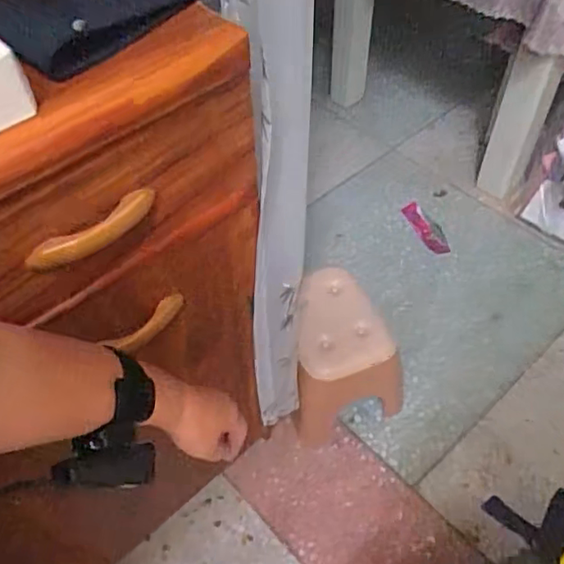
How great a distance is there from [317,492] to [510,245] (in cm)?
90.7

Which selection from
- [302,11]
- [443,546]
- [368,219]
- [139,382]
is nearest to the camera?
[139,382]

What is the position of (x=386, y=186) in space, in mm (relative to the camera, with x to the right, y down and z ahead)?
(319, -291, 1796)

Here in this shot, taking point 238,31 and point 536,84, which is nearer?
point 238,31

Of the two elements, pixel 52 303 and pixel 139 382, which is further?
pixel 52 303

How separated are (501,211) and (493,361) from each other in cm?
52.4

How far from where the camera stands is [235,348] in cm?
81.8

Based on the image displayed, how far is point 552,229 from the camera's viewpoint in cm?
166.2

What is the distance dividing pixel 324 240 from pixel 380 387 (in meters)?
0.56

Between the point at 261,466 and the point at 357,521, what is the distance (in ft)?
0.75

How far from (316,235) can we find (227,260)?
1.05 metres

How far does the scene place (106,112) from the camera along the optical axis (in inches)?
19.33

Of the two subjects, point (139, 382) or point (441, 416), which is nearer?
point (139, 382)

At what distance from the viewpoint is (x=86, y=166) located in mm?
508

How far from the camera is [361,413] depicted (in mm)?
1326

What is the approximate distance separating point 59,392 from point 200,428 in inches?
6.41

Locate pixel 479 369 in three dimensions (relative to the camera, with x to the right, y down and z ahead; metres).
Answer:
(0.473, 0.209, 1.411)

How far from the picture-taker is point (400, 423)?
1.32 m

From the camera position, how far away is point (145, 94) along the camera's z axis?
19.85 inches

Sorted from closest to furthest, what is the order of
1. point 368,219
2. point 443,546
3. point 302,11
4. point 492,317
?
1. point 302,11
2. point 443,546
3. point 492,317
4. point 368,219

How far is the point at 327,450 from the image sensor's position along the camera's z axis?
4.206 feet

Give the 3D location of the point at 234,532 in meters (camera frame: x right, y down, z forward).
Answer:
(-0.095, 0.498, 1.171)

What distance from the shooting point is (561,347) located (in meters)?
1.45
